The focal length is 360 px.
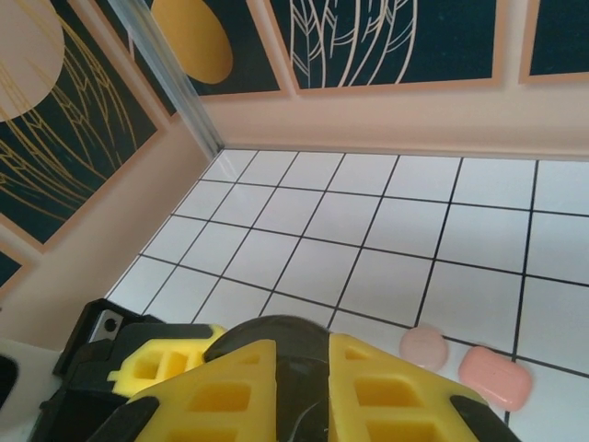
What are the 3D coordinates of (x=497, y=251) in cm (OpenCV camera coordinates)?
(25.1, 3.3, 44.6)

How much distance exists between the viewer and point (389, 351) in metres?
0.410

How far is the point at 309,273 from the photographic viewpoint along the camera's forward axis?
51.8 centimetres

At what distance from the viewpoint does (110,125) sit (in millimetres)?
669

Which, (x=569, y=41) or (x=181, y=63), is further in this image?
(x=181, y=63)

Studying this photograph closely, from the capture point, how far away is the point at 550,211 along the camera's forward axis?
0.457 metres

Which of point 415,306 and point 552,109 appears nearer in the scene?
point 415,306

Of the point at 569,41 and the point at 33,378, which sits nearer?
the point at 33,378

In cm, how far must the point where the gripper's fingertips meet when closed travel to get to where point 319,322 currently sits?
38.2

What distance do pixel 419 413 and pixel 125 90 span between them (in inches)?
30.15

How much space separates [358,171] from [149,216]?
1.436 ft

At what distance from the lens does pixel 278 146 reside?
0.764m

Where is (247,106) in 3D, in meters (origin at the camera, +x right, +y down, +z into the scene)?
(-0.097, -0.243, 0.744)

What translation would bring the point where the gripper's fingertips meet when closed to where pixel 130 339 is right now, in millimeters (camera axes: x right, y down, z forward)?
(-65, 9, 45)

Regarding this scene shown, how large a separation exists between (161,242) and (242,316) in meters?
0.262

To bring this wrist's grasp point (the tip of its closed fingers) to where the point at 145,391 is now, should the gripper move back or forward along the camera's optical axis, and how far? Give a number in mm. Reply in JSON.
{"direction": "back", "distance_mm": 27}

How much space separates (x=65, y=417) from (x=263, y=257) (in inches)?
17.34

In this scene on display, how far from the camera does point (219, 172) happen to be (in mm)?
769

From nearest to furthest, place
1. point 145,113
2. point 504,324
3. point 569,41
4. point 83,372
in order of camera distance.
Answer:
1. point 83,372
2. point 504,324
3. point 569,41
4. point 145,113

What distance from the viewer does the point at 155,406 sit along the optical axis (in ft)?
0.200

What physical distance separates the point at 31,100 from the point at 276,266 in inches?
18.05

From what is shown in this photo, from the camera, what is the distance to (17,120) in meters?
0.546

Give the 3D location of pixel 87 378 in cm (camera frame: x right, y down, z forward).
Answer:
(-7.6, 5.6, 13.2)

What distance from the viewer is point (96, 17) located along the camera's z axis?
0.619 metres

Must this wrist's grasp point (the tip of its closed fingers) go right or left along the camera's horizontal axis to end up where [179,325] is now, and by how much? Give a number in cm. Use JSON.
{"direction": "left", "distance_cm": 4.6}

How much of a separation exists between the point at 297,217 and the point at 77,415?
48.3 cm

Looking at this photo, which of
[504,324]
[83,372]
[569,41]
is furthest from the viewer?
[569,41]
